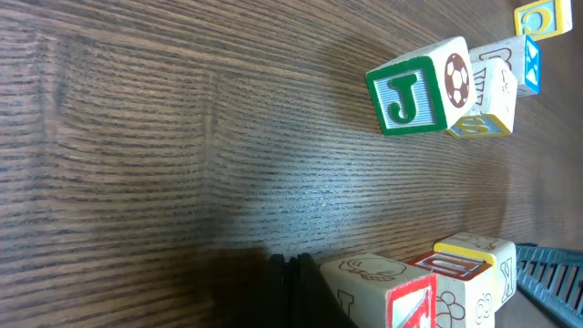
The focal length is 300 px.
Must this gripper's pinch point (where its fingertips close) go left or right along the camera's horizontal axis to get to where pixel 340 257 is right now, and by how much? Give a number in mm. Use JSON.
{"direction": "right", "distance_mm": 20}

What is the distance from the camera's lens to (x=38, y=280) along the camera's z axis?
62mm

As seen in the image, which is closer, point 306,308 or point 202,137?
point 306,308

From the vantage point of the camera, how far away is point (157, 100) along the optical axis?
0.250 ft

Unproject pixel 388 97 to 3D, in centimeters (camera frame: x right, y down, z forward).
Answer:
(4.0, -2.8, 12.3)

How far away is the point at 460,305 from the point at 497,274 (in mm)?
33

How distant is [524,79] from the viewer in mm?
165

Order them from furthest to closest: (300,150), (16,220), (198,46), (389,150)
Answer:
(389,150)
(300,150)
(198,46)
(16,220)

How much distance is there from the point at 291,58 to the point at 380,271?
79 millimetres

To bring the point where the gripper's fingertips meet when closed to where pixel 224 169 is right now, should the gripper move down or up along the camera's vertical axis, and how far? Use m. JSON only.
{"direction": "up", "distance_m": 0.032}

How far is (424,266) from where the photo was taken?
0.460 ft

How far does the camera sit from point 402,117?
0.122m

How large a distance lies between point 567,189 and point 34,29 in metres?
0.504

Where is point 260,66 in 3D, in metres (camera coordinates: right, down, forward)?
(-0.010, -0.031, 0.095)

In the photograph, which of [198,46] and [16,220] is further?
[198,46]

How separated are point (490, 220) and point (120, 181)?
9.28 inches

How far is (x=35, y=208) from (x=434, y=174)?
16.7 centimetres

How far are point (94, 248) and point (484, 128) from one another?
176mm

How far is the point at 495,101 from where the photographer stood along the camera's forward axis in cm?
14.0

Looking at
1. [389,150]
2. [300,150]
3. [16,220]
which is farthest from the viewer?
[389,150]

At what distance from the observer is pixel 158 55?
76 mm

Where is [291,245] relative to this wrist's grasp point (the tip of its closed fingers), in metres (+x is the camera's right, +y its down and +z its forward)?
(0.001, -0.006, 0.008)

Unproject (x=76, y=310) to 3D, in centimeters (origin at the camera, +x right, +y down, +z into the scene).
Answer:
(-4.9, 3.3, 6.6)

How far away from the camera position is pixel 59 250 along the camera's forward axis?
0.064 meters

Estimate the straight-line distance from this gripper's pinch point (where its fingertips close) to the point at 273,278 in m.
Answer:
0.021

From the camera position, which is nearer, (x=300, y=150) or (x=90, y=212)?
(x=90, y=212)

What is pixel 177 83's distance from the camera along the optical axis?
3.12 inches
